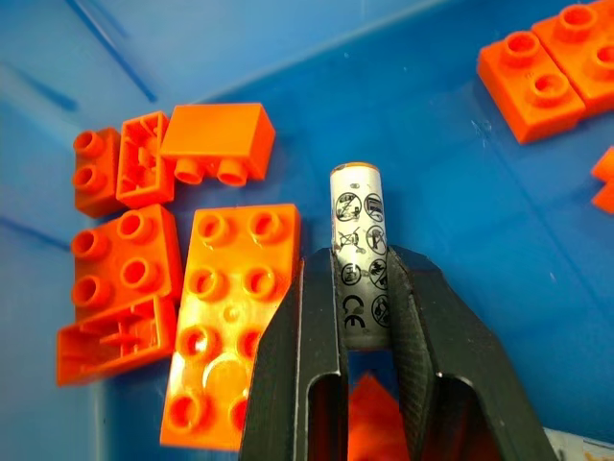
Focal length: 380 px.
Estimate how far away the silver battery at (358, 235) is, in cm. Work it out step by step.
True size ≈ 5.0 cm
Edges: (356, 162), (362, 349)
Apparent size = √((362 - 356)² + (349 - 162)²) = 187 px
Distance from the camera = focal length × true size / apparent size = 380 × 5.0 / 187 = 10.2 cm
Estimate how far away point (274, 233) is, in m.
0.11
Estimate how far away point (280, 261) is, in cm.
10.7
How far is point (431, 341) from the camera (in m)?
0.06
